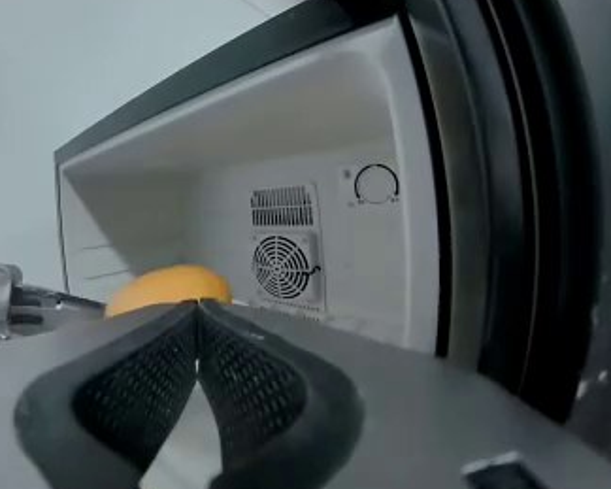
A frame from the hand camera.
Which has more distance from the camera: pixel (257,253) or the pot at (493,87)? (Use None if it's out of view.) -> None
Where in the image can you see an orange? (Use None if it's out of view.) -> (165,286)
